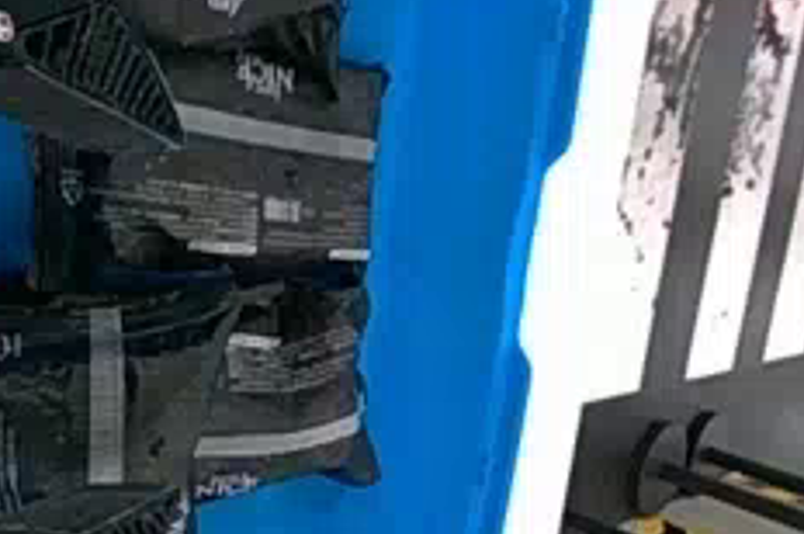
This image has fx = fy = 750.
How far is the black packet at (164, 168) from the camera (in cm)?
25.4
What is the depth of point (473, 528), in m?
0.319
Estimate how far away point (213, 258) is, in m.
0.242
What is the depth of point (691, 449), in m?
2.647
